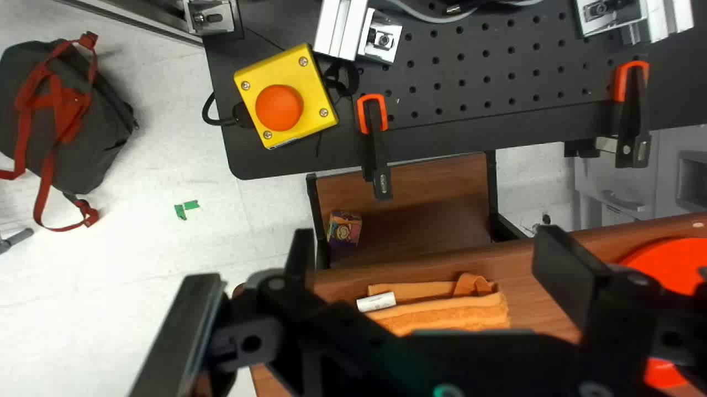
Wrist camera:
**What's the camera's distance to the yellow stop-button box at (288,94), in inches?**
That's 13.0 inches.

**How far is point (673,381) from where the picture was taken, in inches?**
About 19.3 inches.

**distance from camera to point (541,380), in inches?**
Around 3.3 inches.

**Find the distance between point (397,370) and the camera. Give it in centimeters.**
7.5 centimeters or so.

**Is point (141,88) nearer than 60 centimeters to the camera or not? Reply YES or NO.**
NO

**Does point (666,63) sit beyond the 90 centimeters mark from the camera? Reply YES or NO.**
NO

